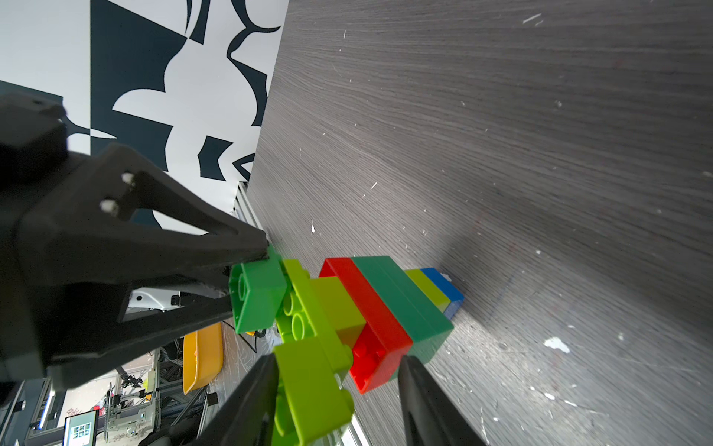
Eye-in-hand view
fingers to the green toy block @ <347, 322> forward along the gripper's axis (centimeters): 2.5
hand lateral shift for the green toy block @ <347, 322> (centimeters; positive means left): -0.1
